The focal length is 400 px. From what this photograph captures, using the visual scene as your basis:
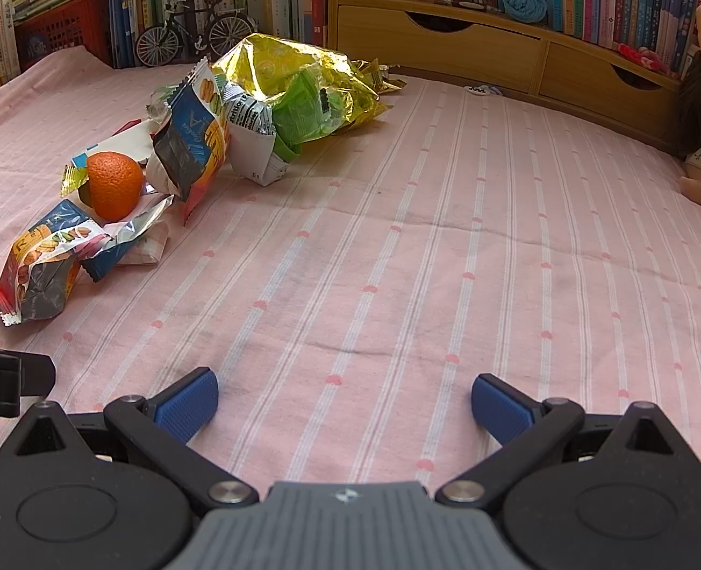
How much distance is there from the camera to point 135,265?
0.190 metres

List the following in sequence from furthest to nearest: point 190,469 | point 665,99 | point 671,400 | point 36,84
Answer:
point 36,84 > point 665,99 > point 671,400 > point 190,469

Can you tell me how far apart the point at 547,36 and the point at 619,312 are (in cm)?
32.7

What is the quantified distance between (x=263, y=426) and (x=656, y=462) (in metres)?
0.124

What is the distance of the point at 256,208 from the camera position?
223mm

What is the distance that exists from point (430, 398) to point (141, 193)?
0.689 feet

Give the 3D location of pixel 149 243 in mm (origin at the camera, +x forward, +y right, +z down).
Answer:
(186, -103, -21)

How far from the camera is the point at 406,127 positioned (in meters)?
0.302

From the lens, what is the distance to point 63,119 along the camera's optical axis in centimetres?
33.7

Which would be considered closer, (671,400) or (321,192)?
(671,400)

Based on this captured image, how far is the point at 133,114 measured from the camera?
12.86 inches

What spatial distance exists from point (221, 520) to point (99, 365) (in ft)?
0.445

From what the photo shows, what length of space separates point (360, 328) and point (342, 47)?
0.381 meters

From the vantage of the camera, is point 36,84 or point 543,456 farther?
point 36,84

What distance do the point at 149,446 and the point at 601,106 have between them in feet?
1.647

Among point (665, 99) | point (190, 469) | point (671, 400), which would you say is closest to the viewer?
point (190, 469)

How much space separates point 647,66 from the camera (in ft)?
0.989

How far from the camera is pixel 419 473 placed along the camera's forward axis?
0.128m

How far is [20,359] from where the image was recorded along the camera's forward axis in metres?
0.104

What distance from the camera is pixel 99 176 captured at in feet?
0.662

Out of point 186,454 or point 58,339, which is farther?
point 58,339

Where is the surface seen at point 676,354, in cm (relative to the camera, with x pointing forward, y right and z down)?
(16.2, 17.6, 3.8)

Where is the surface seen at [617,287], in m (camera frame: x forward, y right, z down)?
(0.193, 0.153, 0.002)
